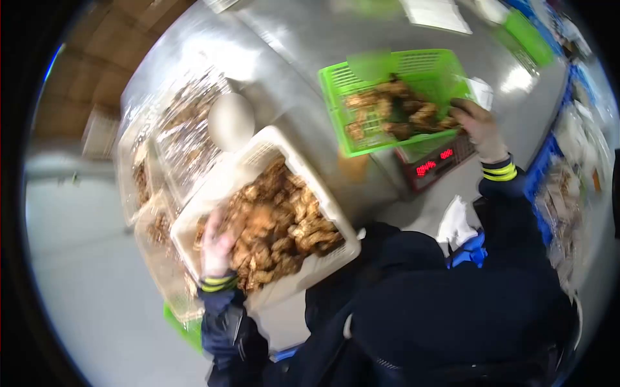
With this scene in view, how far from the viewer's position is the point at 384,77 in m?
0.42

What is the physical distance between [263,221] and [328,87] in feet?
0.98

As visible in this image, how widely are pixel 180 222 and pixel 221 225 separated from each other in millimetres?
344

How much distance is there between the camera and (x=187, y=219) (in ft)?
1.68

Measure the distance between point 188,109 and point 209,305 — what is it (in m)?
0.67

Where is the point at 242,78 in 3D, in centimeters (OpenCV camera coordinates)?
(-31.5, -44.1, 61.7)

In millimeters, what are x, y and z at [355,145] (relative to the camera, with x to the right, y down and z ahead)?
(72, -113, 460)

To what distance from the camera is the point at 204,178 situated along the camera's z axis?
1.590 feet

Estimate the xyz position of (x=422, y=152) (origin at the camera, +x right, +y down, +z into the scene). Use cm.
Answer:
(24.2, -10.2, 44.3)

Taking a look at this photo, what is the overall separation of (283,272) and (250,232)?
0.26 metres

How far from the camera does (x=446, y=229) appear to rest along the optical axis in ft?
3.93

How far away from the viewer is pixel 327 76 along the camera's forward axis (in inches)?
14.70

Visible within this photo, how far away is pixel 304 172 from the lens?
409 millimetres

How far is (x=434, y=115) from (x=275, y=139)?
38.2cm

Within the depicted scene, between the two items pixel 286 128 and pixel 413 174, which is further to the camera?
pixel 286 128

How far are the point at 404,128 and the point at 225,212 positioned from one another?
412 millimetres

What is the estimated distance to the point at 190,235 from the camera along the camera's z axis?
0.54 meters

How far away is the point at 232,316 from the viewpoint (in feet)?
0.81

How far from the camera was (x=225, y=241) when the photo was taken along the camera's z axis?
0.924 ft
